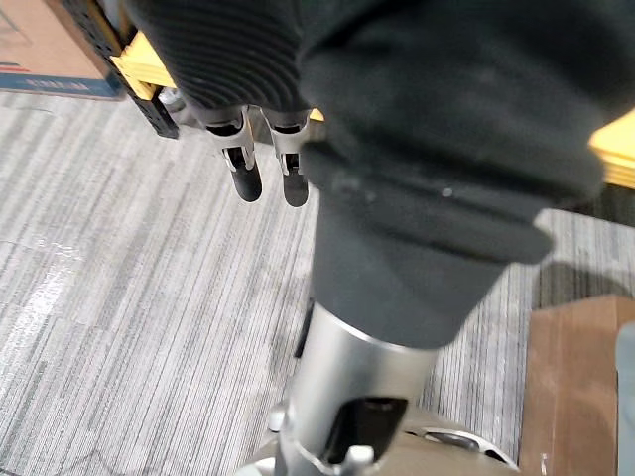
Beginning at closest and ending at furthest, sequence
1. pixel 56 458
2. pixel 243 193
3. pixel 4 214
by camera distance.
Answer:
pixel 243 193 < pixel 56 458 < pixel 4 214

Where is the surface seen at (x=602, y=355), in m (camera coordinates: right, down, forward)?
(0.402, 0.160, 0.434)

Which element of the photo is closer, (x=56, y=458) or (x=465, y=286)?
(x=465, y=286)

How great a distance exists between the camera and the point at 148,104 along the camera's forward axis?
2.032 ft

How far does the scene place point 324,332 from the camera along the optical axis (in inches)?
2.70

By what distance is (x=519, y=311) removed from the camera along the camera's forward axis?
1.808 feet

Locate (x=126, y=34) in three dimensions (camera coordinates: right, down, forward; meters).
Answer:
(-0.342, -0.361, 0.509)

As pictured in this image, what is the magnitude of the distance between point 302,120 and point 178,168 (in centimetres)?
63.6

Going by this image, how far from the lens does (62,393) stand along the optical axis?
51.6 centimetres

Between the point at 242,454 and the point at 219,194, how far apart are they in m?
0.481

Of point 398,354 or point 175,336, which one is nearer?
point 398,354

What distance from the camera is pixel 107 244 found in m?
0.606

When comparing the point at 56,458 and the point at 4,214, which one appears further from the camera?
the point at 4,214

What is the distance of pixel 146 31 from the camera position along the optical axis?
0.065 meters

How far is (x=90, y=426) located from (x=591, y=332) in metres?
0.828

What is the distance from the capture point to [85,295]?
1.877ft

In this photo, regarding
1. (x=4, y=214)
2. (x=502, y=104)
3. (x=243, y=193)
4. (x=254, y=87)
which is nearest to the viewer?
(x=502, y=104)

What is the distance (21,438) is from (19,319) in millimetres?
209

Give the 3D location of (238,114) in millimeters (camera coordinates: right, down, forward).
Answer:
(-33, -49, 111)

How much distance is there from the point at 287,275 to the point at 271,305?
0.065m

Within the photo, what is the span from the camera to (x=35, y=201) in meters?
0.651

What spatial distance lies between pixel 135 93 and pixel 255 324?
50.8 centimetres

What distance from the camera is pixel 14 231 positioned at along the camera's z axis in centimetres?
62.3
